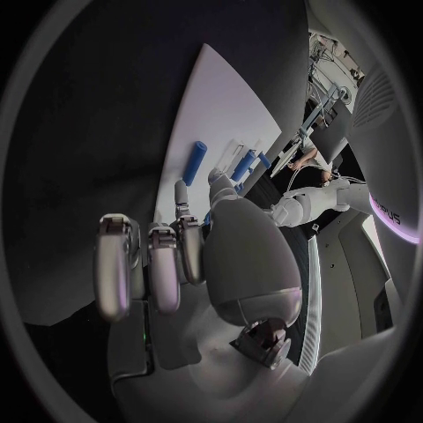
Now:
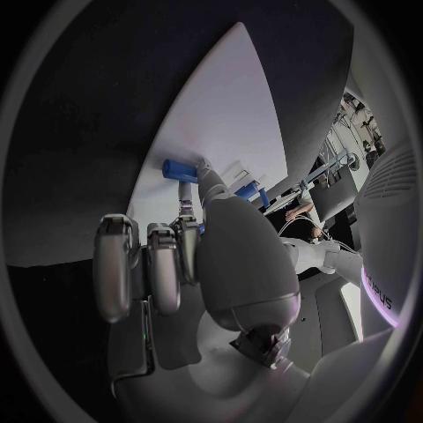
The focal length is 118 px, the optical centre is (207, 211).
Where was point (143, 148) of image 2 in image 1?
[158, 165]
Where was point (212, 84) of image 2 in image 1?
[198, 98]
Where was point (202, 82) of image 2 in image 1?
[190, 101]
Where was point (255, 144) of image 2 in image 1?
[242, 122]
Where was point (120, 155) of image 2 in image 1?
[142, 178]
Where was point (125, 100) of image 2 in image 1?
[139, 138]
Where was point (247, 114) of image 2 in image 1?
[229, 104]
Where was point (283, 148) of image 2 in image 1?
[268, 112]
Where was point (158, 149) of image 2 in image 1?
[170, 161]
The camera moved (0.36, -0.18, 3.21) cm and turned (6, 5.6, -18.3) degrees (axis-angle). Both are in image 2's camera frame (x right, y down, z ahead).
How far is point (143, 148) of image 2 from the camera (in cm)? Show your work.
Match in image 1: (158, 165)
Lens distortion: too large to triangulate
Estimated depth ≈ 8.7 cm
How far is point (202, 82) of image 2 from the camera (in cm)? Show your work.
Match in image 1: (190, 101)
Lens distortion: too large to triangulate
Estimated depth ≈ 5.9 cm
